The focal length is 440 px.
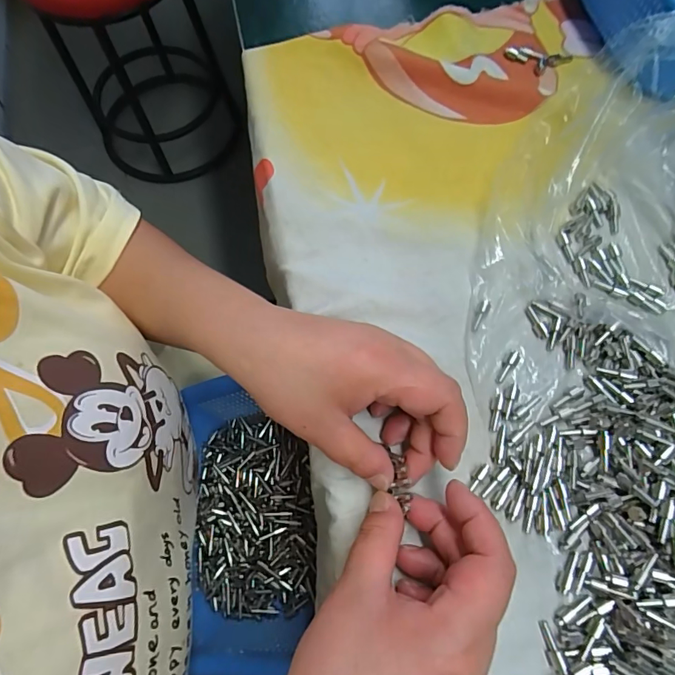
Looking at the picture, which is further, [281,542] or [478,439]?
[281,542]

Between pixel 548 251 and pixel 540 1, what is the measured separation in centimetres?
23.3

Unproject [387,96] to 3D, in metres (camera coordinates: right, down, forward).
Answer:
(0.039, -0.188, 0.342)

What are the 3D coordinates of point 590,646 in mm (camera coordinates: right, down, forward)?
(125, 153, 220)

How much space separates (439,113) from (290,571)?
1.247ft

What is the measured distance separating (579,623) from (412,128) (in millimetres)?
327

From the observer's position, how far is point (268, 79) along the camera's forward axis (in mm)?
353

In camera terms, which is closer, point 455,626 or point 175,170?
point 455,626

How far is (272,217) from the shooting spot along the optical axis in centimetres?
31.3

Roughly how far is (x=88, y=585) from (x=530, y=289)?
0.283m

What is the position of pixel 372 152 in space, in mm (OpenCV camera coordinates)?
(26, -135, 322)

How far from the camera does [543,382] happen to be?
0.887ft

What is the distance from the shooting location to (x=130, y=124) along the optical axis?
115.4 cm

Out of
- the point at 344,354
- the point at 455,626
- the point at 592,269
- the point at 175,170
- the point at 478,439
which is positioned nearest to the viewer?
the point at 455,626

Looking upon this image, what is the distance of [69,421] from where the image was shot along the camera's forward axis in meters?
0.205

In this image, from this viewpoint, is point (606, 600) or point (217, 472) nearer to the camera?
point (606, 600)

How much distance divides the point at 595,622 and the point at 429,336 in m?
0.169

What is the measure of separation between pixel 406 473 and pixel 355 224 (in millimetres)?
164

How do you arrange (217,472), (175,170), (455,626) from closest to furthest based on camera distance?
(455,626) → (217,472) → (175,170)

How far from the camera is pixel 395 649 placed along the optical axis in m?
0.172

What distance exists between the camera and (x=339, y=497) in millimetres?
248

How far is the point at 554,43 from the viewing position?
356mm

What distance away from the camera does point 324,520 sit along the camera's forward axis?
274 mm
